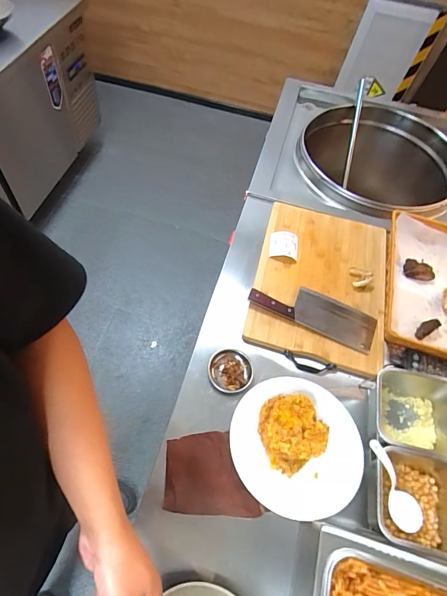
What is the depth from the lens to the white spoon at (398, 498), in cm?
56.9
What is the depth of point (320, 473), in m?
0.582
